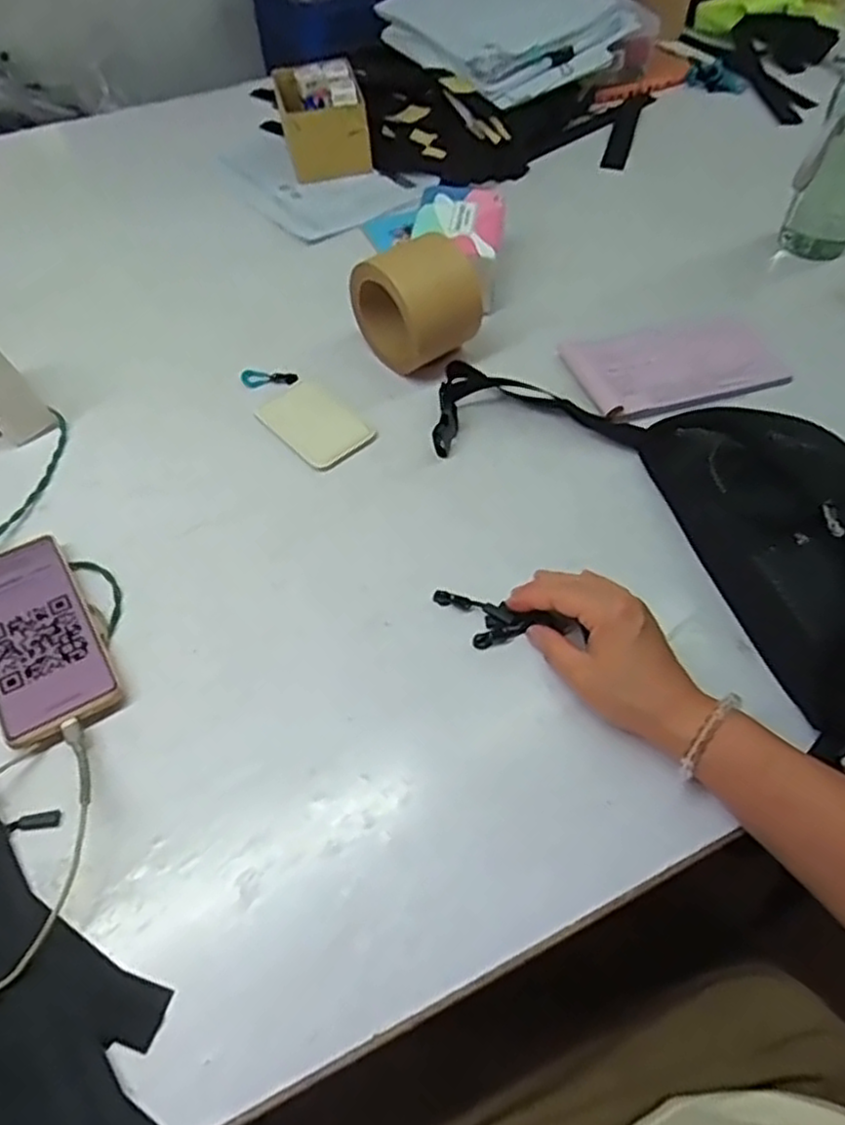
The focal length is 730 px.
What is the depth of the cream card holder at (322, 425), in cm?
66.0
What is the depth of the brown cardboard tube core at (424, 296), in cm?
68.1
